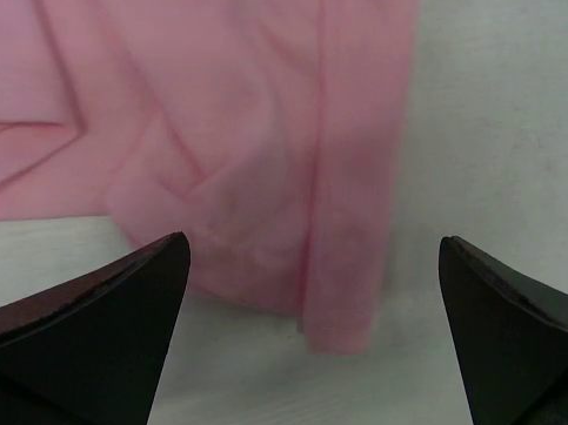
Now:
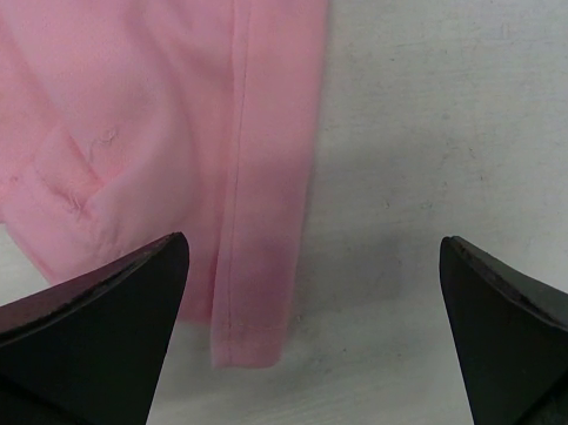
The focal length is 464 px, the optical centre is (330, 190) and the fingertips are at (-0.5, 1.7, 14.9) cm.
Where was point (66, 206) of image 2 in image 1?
[168, 196]
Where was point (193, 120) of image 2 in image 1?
[286, 111]
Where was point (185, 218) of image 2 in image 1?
[281, 207]
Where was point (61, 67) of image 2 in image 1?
[162, 61]
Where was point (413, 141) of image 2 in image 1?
[487, 131]
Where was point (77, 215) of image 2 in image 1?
[178, 205]
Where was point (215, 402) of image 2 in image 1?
[305, 387]
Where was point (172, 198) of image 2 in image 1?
[268, 188]
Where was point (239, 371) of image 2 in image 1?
[328, 356]
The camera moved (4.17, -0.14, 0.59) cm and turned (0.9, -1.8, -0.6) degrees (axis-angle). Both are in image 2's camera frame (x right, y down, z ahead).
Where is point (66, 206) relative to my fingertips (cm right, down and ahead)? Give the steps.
Match in image 1: (168, 196)
Lens distortion: small
With the camera's turn undone = (168, 196) rotated by (-0.9, 1.8, 0.6) degrees = (184, 202)
Parallax in x = 184 - 66 = 118 px
Pixels from centre = 184 - 330 = -146 px
Depth = (focal length · move right - pixels from centre · move ahead) / parallax = (464 · 4.17 - (-146) · 0.59) / 118 = (1934.88 - (-86.14)) / 118 = 2021.02 / 118 = 17.1 cm
Right of the camera = (x - centre x) · depth / focal length = (66 - 330) · 17.1 / 464 = -9.7 cm
Down from the camera = (y - centre y) · depth / focal length = (206 - 190) · 17.1 / 464 = 0.6 cm
From the fingertips = (right, down, depth) - fingertips = (-9.7, 0.6, 17.1) - (-0.5, 1.7, 14.9) = (-9.2, -1.1, 2.2) cm
Would the fingertips close on that exact spot? no
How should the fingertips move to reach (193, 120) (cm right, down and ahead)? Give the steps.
Match in image 1: (286, 111)
Lens distortion: small
With the camera's turn undone = (286, 111) rotated by (-0.9, 1.8, 0.6) degrees = (302, 118)
Parallax in x = 302 - 193 = 109 px
Pixels from centre = 302 - 330 = -28 px
Depth = (focal length · move right - pixels from centre · move ahead) / parallax = (464 · 4.17 - (-28) · 0.59) / 109 = (1934.88 - (-16.52)) / 109 = 1951.4 / 109 = 17.9 cm
Right of the camera = (x - centre x) · depth / focal length = (193 - 330) · 17.9 / 464 = -5.3 cm
Down from the camera = (y - centre y) · depth / focal length = (120 - 190) · 17.9 / 464 = -2.7 cm
From the fingertips = (right, down, depth) - fingertips = (-5.3, -2.7, 17.9) - (-0.5, 1.7, 14.9) = (-4.8, -4.4, 3.0) cm
Would the fingertips close on that exact spot? no
